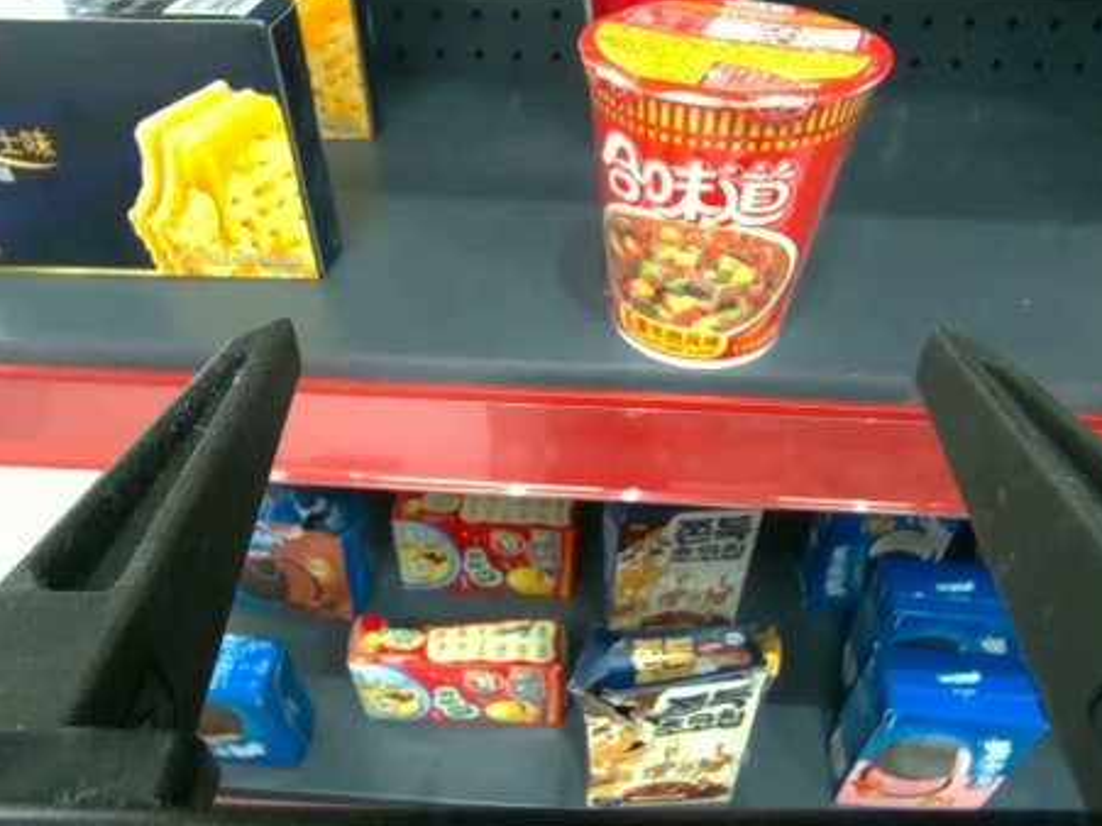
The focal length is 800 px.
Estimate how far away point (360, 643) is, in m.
0.556
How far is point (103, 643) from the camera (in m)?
0.072
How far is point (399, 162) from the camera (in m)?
0.406
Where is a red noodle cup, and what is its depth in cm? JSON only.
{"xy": [731, 81], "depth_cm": 22.6}
